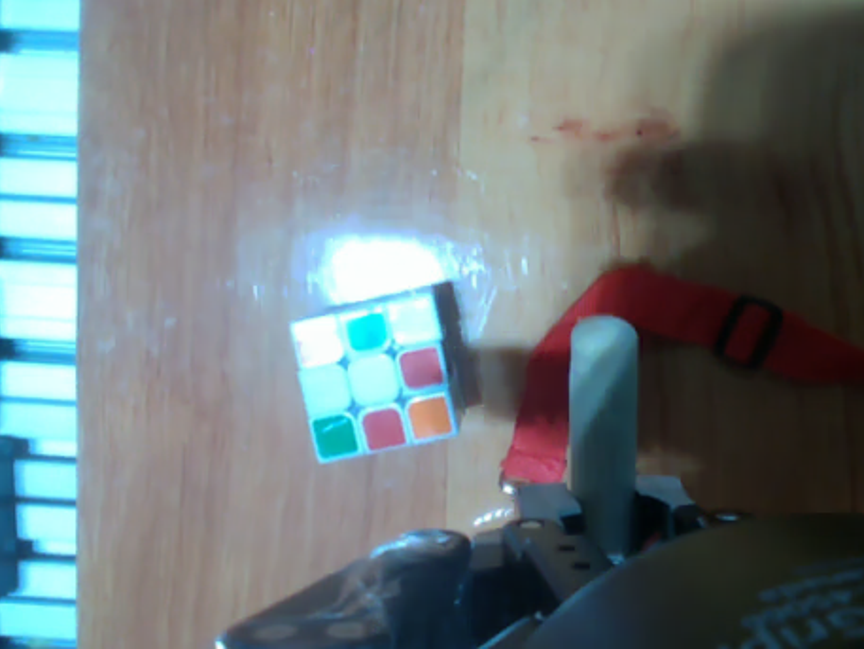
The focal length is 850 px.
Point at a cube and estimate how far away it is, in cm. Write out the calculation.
Pixel: (377, 347)
Opposite edges: (368, 301), (397, 447)
Apparent size = sqrt((397 - 368)^2 + (447 - 301)^2) = 149 px
Physical size ≈ 5.6 cm
Depth = focal length * physical size / apparent size = 850 * 5.6 / 149 = 31.9 cm
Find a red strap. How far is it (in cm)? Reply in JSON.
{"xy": [675, 309], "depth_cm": 36.0}
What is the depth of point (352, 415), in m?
0.319
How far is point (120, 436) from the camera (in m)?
0.381
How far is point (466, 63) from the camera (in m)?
0.362
